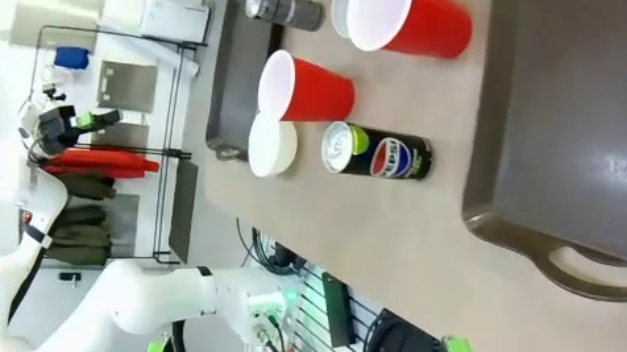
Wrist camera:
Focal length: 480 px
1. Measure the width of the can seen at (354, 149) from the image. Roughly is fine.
~5 centimeters
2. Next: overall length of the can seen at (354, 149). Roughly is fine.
~12 centimeters
